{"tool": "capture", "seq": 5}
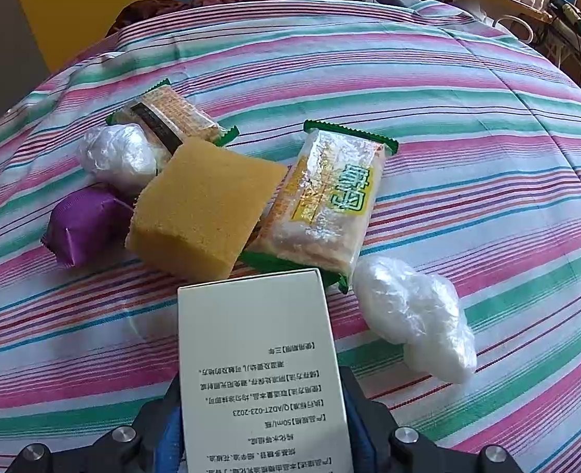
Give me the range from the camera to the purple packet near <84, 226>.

Looks like 14.7 cm.

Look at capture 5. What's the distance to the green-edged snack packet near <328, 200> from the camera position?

Roughly 16.2 cm.

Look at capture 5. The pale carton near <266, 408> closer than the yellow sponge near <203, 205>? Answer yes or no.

Yes.

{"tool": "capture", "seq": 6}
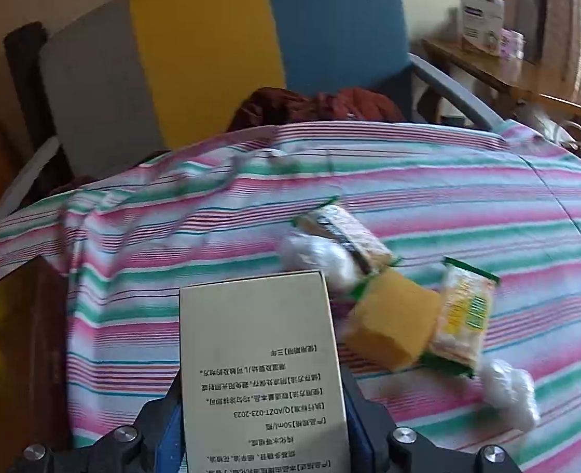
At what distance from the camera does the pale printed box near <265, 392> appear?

It's 8.7 cm away.

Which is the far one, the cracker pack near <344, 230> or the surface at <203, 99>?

The surface at <203, 99> is the more distant one.

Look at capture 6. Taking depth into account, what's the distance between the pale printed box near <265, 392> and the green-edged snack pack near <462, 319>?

~20.6 cm

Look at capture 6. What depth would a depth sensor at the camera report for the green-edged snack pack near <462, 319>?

The green-edged snack pack near <462, 319> sits about 22.7 cm away.

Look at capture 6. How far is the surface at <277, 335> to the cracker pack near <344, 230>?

I get 21.3 cm.

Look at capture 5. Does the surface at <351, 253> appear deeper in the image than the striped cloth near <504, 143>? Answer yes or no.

No.

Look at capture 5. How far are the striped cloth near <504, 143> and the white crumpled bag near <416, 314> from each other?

Best guess: 20.5 cm.

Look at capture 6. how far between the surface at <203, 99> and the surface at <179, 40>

They're about 19.5 cm apart.

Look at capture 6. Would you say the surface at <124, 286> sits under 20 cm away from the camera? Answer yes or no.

No.

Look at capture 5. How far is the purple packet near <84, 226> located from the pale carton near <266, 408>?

13.5 cm or so.

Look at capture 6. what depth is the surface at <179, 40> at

It's about 72.8 cm away.

